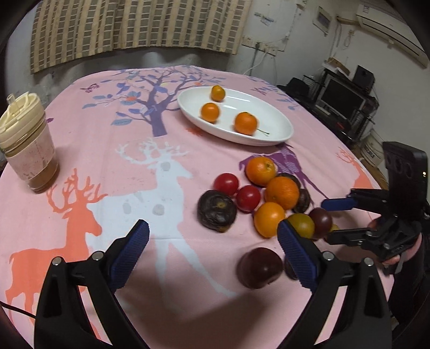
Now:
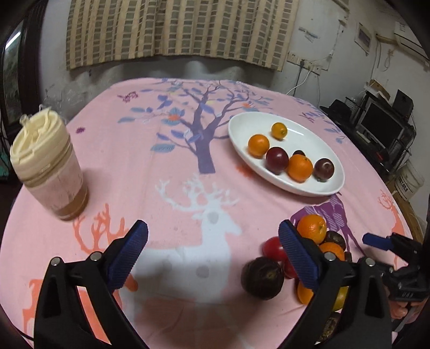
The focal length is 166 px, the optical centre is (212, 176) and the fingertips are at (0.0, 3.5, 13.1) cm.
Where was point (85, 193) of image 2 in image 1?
[56, 164]
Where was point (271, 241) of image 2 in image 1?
[219, 177]
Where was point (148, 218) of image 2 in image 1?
[110, 173]
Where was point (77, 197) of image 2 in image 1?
[50, 166]
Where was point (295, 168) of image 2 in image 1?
[240, 123]
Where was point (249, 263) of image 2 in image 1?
[200, 197]
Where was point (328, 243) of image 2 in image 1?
[279, 178]
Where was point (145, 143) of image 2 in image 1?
[106, 120]
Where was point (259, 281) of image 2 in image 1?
[211, 210]
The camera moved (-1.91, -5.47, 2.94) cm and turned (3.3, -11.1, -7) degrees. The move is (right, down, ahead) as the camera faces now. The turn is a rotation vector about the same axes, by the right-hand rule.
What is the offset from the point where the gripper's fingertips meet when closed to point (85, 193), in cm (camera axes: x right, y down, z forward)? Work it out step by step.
Match in image 1: (56, 164)
Lens distortion: too large to triangulate
Depth ≈ 17.0 cm
Right of the camera ≈ -16.9 cm
Down from the camera ≈ 2.2 cm
Offset = (right, down, depth) - fingertips = (-16.9, 2.2, 17.0) - (0.0, 3.5, 13.1) = (-16.9, -1.3, 3.9) cm
If I closed now, would that point be between the fingertips? no
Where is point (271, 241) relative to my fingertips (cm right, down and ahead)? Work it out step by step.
Match in image 1: (219, 177)
Lens distortion: too large to triangulate
Depth ≈ 15.9 cm
Right of the camera ≈ 6.2 cm
Down from the camera ≈ 6.9 cm
Offset = (right, down, depth) - fingertips = (6.2, 6.9, 15.9) - (0.0, 3.5, 13.1) = (6.2, 3.4, 2.8) cm
If I closed now, would that point be between the fingertips? no
